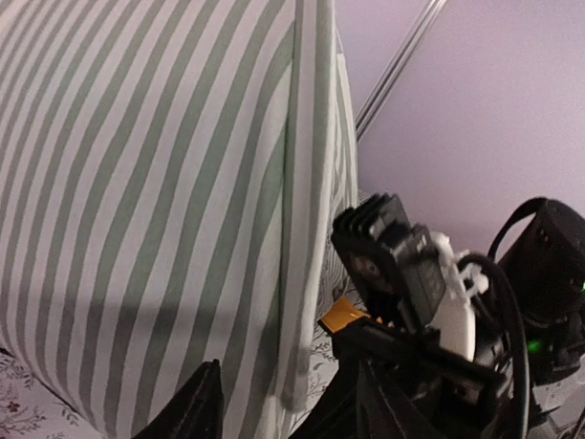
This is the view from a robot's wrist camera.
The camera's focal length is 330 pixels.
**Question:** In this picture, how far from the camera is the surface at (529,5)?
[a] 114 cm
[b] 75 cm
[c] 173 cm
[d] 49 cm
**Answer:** d

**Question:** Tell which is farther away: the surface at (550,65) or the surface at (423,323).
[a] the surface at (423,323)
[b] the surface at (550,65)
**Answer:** b

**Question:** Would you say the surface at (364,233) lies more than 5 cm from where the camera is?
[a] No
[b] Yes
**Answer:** b

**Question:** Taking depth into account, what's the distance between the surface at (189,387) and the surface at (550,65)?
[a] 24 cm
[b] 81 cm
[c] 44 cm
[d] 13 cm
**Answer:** b

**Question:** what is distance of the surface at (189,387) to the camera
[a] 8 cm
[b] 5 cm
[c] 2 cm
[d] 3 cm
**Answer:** a

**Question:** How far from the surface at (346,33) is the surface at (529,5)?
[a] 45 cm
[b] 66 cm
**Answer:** a

